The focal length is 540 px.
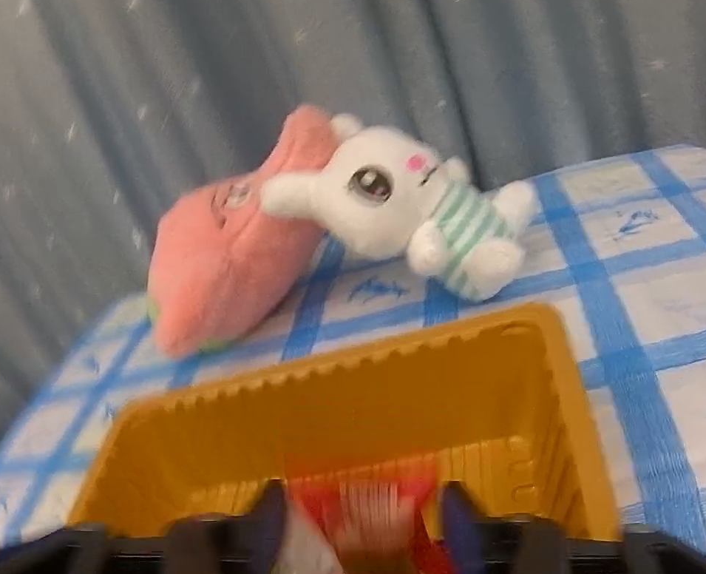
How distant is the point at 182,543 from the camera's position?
0.08 m

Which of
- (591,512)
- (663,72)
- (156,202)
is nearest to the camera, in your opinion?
(591,512)

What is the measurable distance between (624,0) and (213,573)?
2.166ft

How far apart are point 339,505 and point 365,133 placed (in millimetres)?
269

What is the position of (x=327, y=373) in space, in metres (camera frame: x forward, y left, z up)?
(0.281, 0.013, -0.044)

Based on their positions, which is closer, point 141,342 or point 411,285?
point 411,285

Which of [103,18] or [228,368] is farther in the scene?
[103,18]

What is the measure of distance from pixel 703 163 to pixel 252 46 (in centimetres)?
53.6

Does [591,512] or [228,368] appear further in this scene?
[228,368]

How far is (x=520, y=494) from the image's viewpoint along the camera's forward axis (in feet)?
0.80

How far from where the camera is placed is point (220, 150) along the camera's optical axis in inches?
26.73

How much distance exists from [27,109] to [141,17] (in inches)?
8.25

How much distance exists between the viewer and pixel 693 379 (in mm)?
261

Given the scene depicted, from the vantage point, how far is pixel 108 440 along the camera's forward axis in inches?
11.95

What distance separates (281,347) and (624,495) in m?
0.30

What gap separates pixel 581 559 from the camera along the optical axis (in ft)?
0.26

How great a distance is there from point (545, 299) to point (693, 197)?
0.20 meters

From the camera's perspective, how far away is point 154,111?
635mm

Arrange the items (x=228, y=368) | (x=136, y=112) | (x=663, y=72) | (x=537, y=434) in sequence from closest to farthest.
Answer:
(x=537, y=434), (x=228, y=368), (x=663, y=72), (x=136, y=112)

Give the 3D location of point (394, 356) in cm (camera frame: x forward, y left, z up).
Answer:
(27.2, -2.0, -3.4)

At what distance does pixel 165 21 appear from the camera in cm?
58.5

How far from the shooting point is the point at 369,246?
0.38 m

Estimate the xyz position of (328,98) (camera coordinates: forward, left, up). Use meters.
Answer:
(0.558, 0.026, 0.198)
